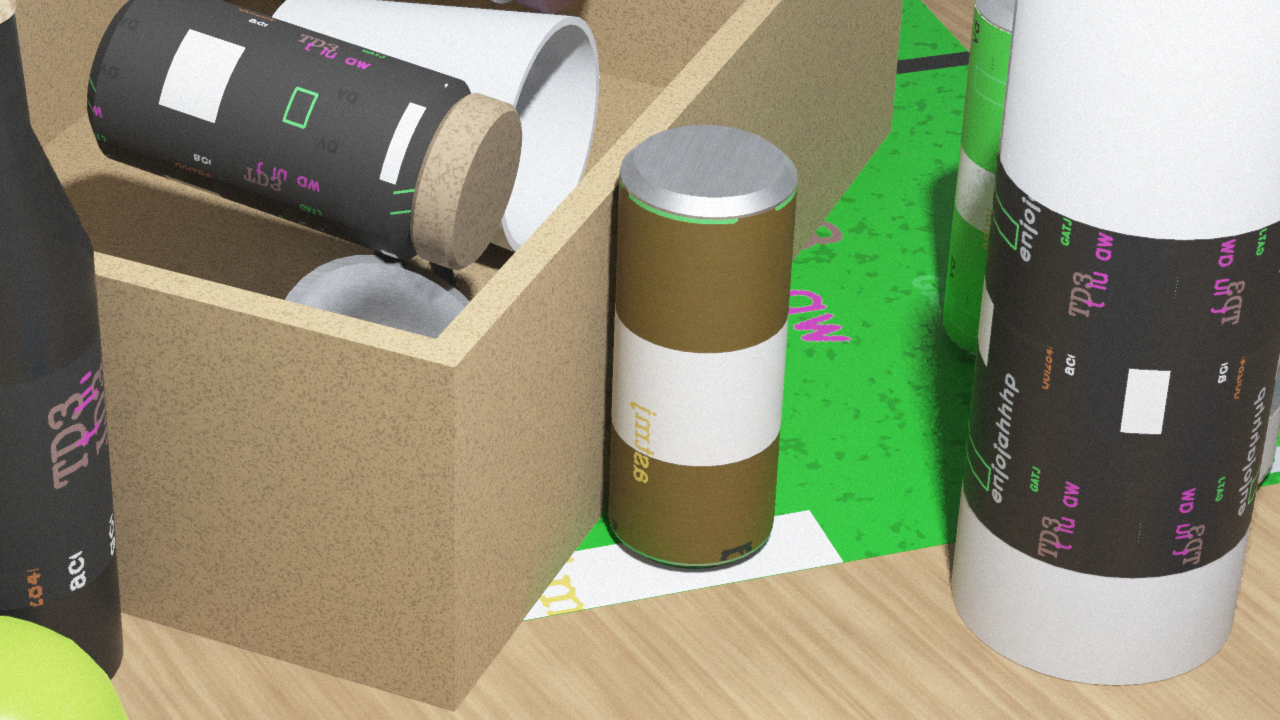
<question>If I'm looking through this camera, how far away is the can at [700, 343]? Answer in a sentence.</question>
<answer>Its depth is about 35.3 in.</answer>
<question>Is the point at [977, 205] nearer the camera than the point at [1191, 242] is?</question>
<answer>No.</answer>
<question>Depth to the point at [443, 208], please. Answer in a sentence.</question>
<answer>It's roughly 37.1 in from the lens.</answer>
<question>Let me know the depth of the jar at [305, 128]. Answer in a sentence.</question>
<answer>It's roughly 37.3 in from the lens.</answer>
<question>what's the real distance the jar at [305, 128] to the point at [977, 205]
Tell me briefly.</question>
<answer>Straight line: 9.2 in.</answer>
